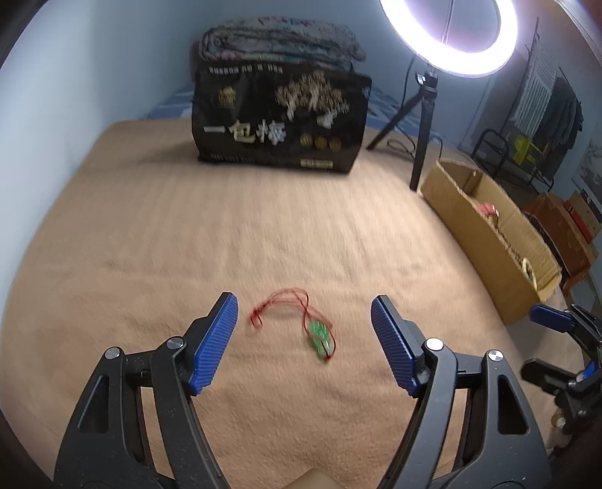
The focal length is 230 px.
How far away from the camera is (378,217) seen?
0.28 meters

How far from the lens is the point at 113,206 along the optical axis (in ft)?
0.71

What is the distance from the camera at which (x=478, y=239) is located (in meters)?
0.23

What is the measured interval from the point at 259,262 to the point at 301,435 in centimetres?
15.0

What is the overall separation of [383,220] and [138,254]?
10.96 inches

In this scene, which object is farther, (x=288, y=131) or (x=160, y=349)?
(x=288, y=131)

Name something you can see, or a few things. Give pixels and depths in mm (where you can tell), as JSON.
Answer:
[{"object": "black printed bag", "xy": [280, 120], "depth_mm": 277}, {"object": "red cord", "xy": [306, 306]}, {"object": "tripod", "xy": [426, 114], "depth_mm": 296}, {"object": "box", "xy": [485, 241], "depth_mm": 217}]

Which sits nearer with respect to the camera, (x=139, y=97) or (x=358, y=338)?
(x=358, y=338)

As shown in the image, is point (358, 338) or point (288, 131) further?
point (288, 131)

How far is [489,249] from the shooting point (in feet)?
0.70

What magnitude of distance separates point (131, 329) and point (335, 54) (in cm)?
113.2

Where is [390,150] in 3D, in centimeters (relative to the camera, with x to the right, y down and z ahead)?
(18.7, -18.3, 43.9)

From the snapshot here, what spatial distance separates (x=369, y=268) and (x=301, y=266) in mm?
68

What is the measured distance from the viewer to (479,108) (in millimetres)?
1389

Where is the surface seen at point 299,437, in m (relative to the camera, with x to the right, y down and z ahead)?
(-0.002, 0.136, 0.115)

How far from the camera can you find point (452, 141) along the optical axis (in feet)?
5.54

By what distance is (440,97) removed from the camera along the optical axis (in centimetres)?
137.7

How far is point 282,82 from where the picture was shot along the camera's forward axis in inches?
9.61
